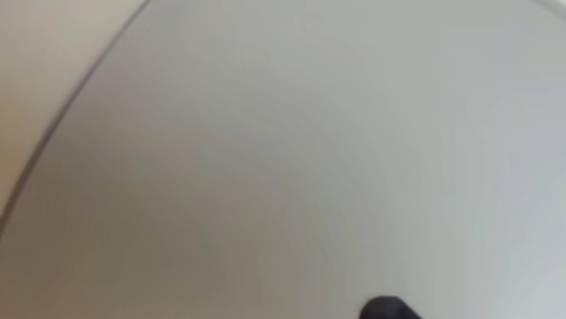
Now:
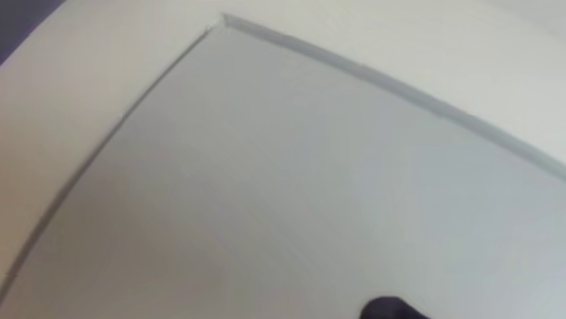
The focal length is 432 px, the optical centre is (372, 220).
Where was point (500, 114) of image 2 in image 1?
out of view
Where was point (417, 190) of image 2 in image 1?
[464, 37]
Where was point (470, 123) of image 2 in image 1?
out of view
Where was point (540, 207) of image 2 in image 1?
out of view
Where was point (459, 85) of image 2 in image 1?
out of view
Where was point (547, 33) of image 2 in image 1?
out of view
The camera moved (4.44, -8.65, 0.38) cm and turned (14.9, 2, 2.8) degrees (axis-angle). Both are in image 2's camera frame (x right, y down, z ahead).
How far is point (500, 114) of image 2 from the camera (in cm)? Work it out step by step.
Same point in image 1: out of view, so can't triangulate
Depth: about 84.0 cm
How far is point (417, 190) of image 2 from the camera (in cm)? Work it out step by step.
Same point in image 1: (464, 37)
Lens distortion: too large to triangulate
Depth: about 76.9 cm
